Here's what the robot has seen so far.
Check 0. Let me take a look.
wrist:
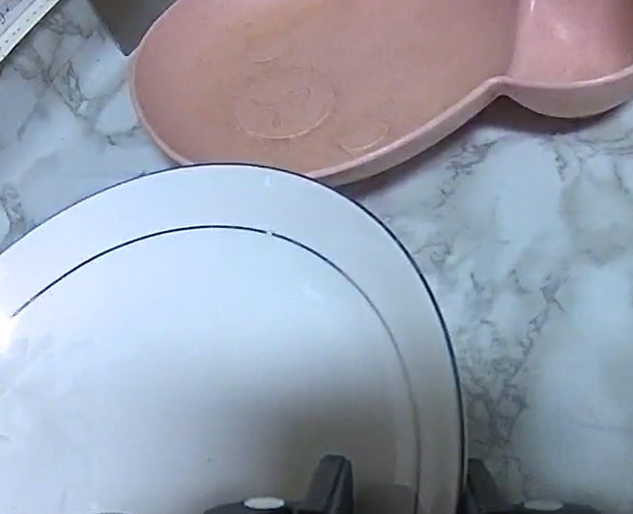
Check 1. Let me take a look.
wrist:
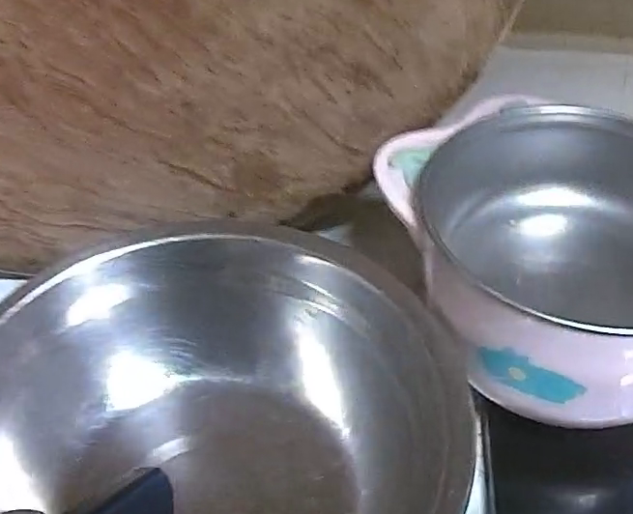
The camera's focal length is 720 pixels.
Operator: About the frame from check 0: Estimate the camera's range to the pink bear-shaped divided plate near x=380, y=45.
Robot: 299 millimetres
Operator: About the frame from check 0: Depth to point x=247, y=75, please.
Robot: 317 millimetres
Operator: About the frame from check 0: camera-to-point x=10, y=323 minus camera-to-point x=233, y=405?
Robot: 45 millimetres
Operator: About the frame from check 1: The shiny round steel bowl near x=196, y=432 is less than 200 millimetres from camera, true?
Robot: No
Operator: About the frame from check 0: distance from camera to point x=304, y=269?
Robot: 191 millimetres
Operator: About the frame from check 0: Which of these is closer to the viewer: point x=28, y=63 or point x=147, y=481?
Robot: Point x=147, y=481
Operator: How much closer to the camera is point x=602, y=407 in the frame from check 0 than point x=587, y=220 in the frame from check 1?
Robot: 112 millimetres
